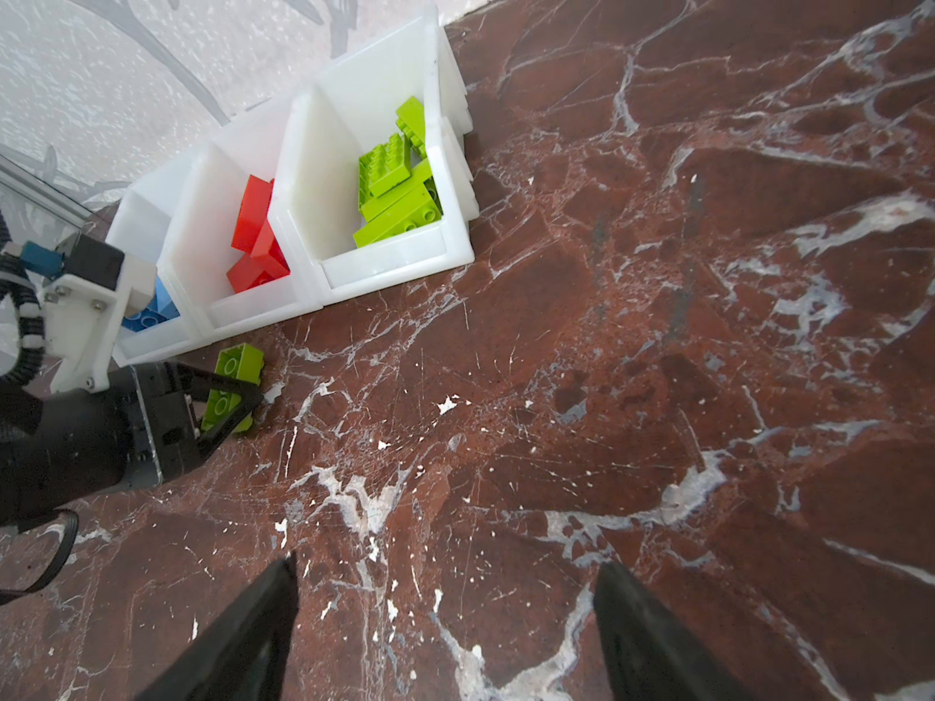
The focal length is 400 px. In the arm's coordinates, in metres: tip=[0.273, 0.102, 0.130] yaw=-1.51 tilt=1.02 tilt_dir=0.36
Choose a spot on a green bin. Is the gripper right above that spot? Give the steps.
Green bin: pixel (397, 266)
Going straight down, the gripper lands at: (544, 575)
Offset right in the picture ≈ -0.067 m
Offset up in the picture ≈ 0.172 m
Picture right, in the arm's axes = (cos(yaw), sin(yaw)) = (cos(-1.51), sin(-1.51)) = (0.061, -0.998)
Picture up, in the arm's axes = (-sin(yaw), cos(yaw)) = (0.998, 0.061)
Move = offset right · picture right + offset up · picture up = -0.067 · (0.061, -0.998) + 0.172 · (0.998, 0.061) = (0.168, 0.077) m
New position = tip + move = (0.273, 0.102) + (0.168, 0.077) = (0.441, 0.179) m
Length of the move = √(0.168² + 0.077²) = 0.185 m
Lined up (within 0.02 m)? 0.185 ≥ 0.02, so no
